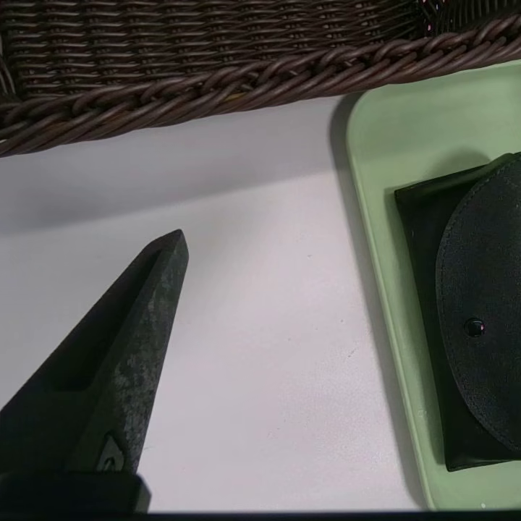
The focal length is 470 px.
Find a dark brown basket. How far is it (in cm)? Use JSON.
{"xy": [1, 78], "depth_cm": 23.3}
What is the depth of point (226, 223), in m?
0.266
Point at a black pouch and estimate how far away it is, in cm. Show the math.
Pixel: (509, 420)
Edges: (457, 173), (515, 460)
Size in pixels = sqrt((515 - 457)^2 + (460 - 173)^2) = 293 px
Real size ≈ 15.8 cm
Distance = focal length * real size / size in pixels = 470 * 15.8 / 293 = 25.3 cm
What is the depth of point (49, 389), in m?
0.074
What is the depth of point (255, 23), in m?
0.264
